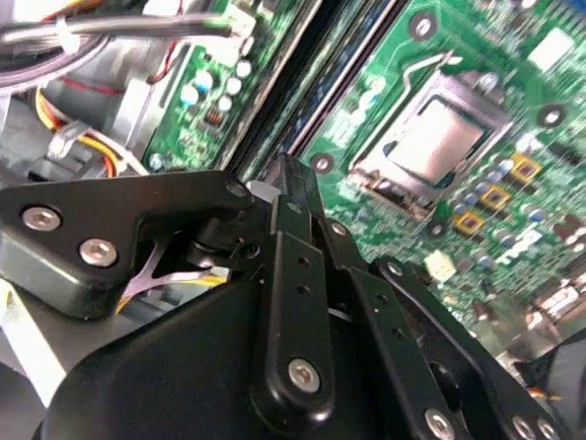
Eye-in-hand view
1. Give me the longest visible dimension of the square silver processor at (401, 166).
6.6 cm
